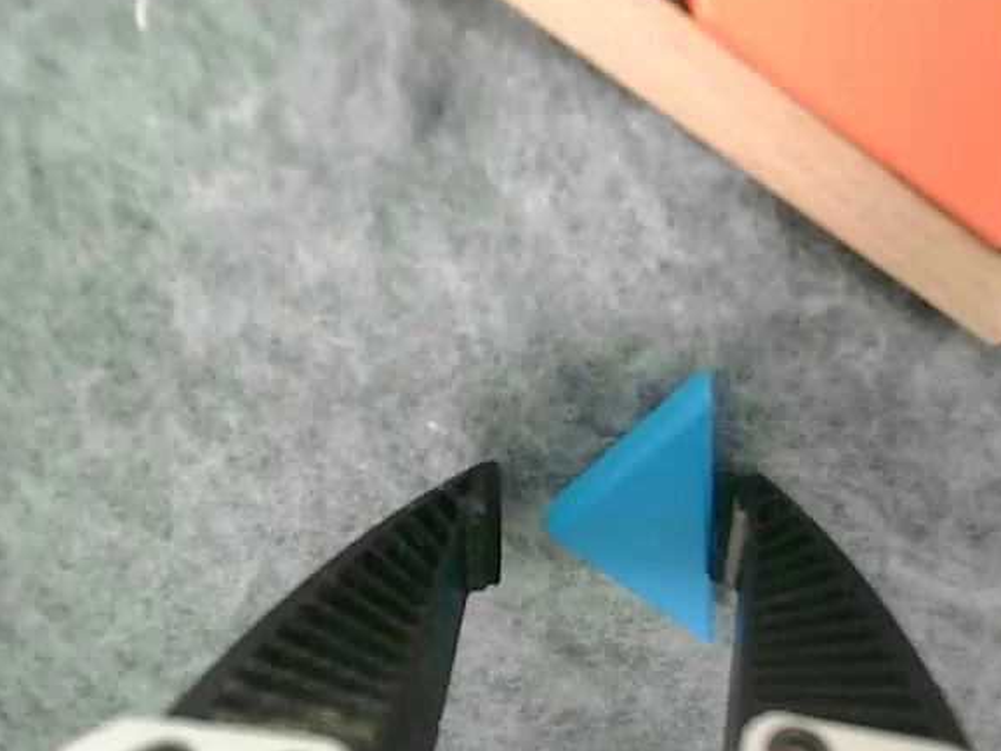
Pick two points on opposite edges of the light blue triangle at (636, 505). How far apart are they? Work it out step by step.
Physical size ≈ 2.5 cm
Edge pixels: (548, 505), (713, 505)
Apparent size = 713 - 548 = 165 px
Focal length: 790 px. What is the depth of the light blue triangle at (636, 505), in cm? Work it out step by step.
Distance from the camera = focal length · physical size / apparent size = 790 · 2.5 / 165 = 12.0 cm
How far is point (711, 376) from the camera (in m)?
0.113
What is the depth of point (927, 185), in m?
0.096
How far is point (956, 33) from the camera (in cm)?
8.8
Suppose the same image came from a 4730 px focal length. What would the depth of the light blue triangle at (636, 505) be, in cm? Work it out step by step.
Distance from the camera = focal length · physical size / apparent size = 4730 · 2.5 / 165 = 71.7 cm
